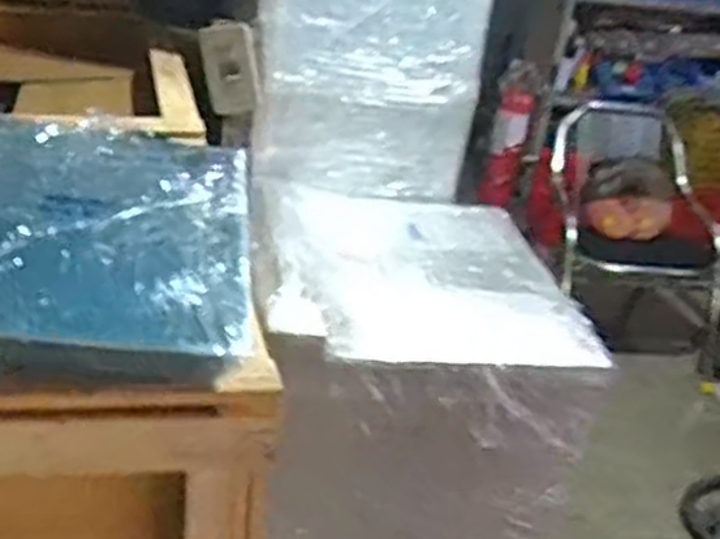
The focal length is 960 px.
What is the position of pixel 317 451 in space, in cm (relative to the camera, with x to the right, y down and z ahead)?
(-7.1, 29.8, 155.6)

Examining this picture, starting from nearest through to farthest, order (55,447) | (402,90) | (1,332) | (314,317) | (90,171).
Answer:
(1,332) → (55,447) → (90,171) → (314,317) → (402,90)

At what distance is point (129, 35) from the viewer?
200.4cm

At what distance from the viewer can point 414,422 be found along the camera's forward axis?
1560 mm

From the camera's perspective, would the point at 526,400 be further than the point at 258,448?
Yes

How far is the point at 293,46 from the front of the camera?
1.873 m

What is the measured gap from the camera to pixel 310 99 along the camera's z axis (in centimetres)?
192.9

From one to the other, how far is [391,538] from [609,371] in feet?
1.541

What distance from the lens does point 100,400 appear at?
0.869 metres

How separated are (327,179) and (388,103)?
0.691 feet

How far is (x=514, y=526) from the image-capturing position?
5.528 ft

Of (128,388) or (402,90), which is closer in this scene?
(128,388)

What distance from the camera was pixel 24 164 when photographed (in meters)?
1.162

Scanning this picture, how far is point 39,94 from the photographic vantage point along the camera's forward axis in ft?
6.648

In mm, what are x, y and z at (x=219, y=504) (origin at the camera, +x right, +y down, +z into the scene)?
(-142, 236, 950)

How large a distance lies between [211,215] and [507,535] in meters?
0.893

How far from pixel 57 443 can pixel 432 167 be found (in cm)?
134.6

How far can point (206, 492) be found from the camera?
3.088 feet

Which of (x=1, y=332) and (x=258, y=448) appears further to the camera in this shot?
(x=258, y=448)

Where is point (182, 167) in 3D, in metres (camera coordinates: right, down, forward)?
(-0.223, -0.128, 1.203)

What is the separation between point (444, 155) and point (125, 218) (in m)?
1.139

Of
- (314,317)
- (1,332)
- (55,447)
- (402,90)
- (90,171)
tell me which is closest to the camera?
(1,332)

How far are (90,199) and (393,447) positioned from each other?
0.711 m
